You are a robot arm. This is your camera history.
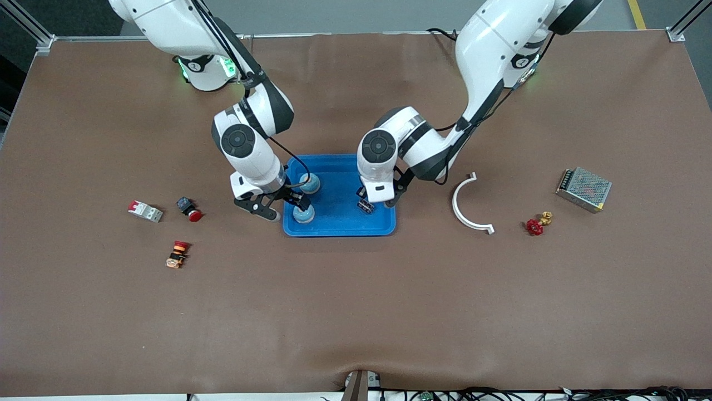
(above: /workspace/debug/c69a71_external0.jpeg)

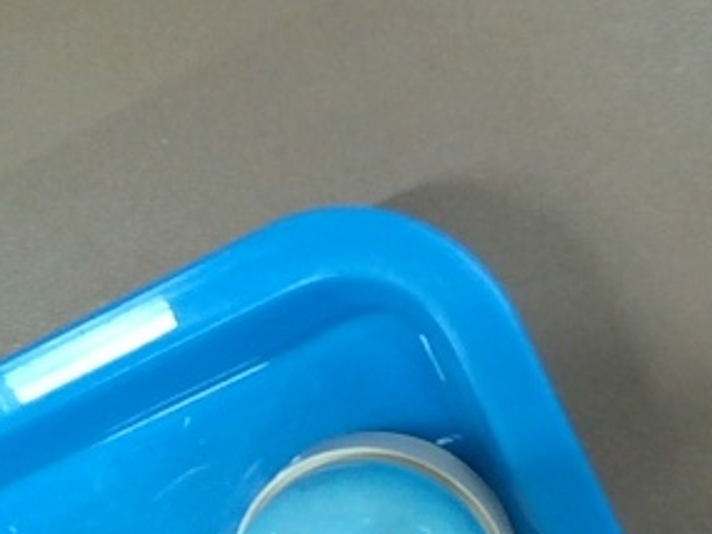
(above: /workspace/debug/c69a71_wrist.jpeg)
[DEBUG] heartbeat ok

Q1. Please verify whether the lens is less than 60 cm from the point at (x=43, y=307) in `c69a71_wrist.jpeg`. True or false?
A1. true

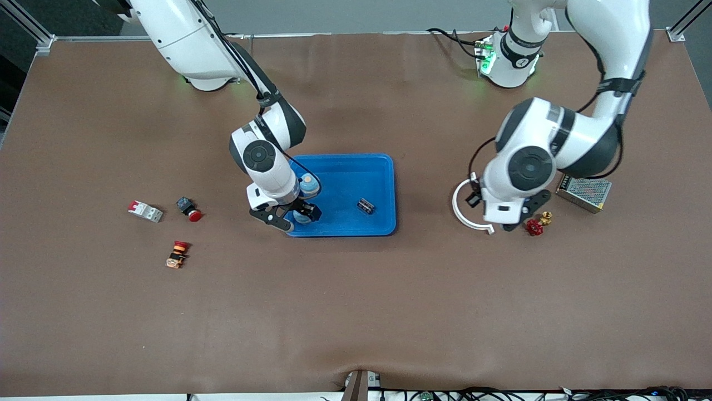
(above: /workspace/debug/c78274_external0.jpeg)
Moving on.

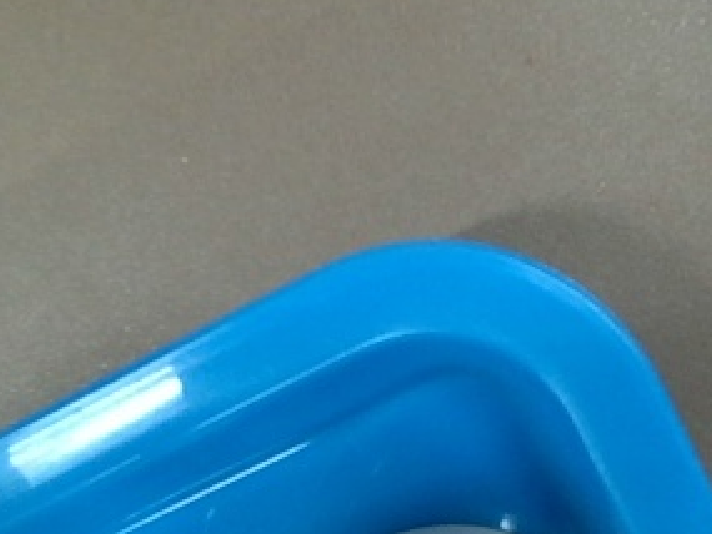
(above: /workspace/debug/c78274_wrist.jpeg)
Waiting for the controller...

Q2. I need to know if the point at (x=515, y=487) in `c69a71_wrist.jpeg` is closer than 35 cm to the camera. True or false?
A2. true

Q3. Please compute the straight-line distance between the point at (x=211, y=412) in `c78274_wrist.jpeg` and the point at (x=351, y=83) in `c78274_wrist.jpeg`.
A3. Straight-line distance, the point at (x=211, y=412) in `c78274_wrist.jpeg` to the point at (x=351, y=83) in `c78274_wrist.jpeg`: 6.4 cm.

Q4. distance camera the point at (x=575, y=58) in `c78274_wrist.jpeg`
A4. From where the picture was taken, the point at (x=575, y=58) in `c78274_wrist.jpeg` is about 16.5 cm away.

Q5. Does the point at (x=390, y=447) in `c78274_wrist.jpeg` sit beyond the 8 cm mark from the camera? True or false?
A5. true

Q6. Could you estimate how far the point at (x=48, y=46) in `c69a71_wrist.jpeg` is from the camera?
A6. In camera coordinates, the point at (x=48, y=46) in `c69a71_wrist.jpeg` has a depth of 23.6 cm.

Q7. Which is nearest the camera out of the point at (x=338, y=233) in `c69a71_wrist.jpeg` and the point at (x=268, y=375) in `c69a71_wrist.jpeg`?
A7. Comparing the point at (x=338, y=233) in `c69a71_wrist.jpeg` with the point at (x=268, y=375) in `c69a71_wrist.jpeg`, the nearer to the camera is the point at (x=338, y=233) in `c69a71_wrist.jpeg`.

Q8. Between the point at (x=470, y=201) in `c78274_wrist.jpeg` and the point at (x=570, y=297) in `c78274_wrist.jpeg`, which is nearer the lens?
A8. Of the point at (x=470, y=201) in `c78274_wrist.jpeg` and the point at (x=570, y=297) in `c78274_wrist.jpeg`, the one nearer the lens is the point at (x=570, y=297) in `c78274_wrist.jpeg`.

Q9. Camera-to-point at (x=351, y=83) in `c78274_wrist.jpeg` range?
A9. Seen from the camera, the point at (x=351, y=83) in `c78274_wrist.jpeg` lies at a depth of 17.4 cm.

